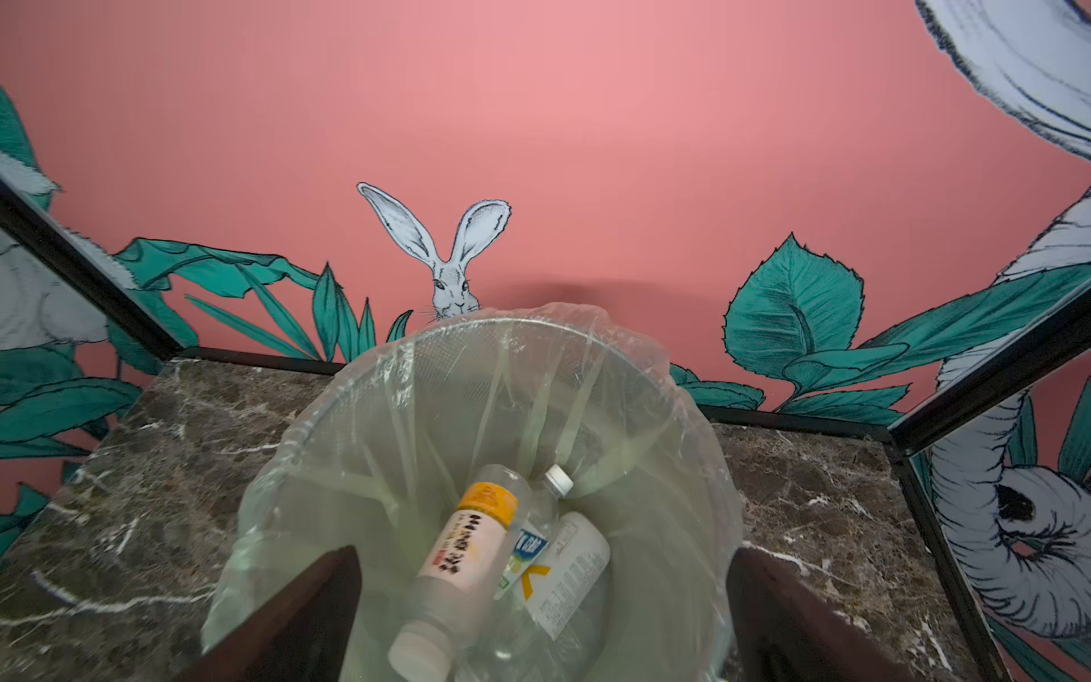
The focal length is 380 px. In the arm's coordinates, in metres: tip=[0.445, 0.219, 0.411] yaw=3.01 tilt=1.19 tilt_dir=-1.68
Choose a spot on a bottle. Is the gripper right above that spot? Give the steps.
Bottle: pixel (551, 489)
Going straight down, the gripper lands at: (551, 678)
Gap right in the image ≈ 0.003 m
Gap up in the image ≈ 0.136 m
Image right, in the arm's axes = (cos(yaw), sin(yaw)) = (cos(3.01), sin(3.01)) = (-0.991, 0.131)
Image up, in the arm's axes = (-sin(yaw), cos(yaw)) = (-0.131, -0.991)
Move = gap right · image right + gap up · image up = 0.003 · (-0.991, 0.131) + 0.136 · (-0.131, -0.991) = (-0.021, -0.134) m
Target = tip + move = (0.445, 0.219) + (-0.021, -0.134) = (0.424, 0.085) m
Distance to move = √((-0.021)² + (-0.134)²) = 0.136 m
Lined up (within 0.02 m)? 0.136 ≥ 0.02, so no
